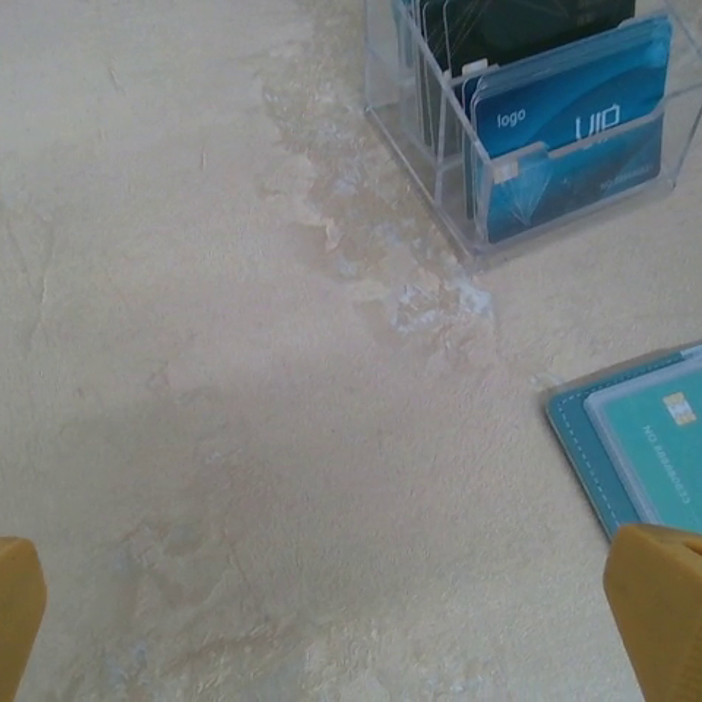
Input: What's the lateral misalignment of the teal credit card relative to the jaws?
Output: right: 13.0 cm
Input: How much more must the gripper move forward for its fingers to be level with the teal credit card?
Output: 9.0 cm
